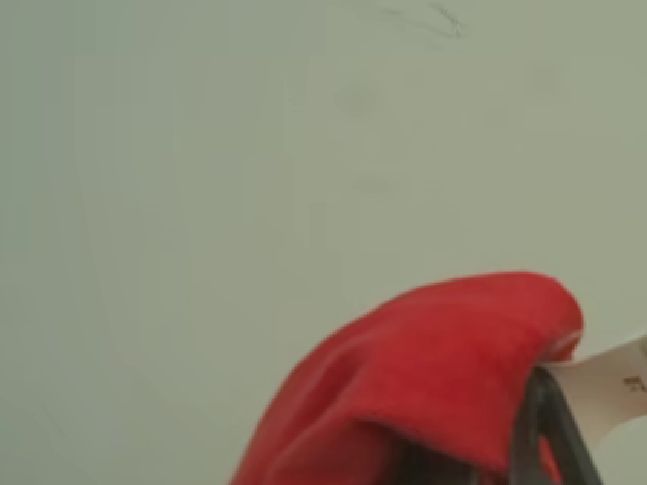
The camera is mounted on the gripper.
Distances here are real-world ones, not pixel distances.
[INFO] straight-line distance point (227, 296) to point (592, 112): 9.7 in
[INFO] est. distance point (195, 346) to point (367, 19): 8.1 in
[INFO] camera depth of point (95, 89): 17.1 in
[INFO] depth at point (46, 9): 16.8 in
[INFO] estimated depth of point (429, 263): 18.5 in
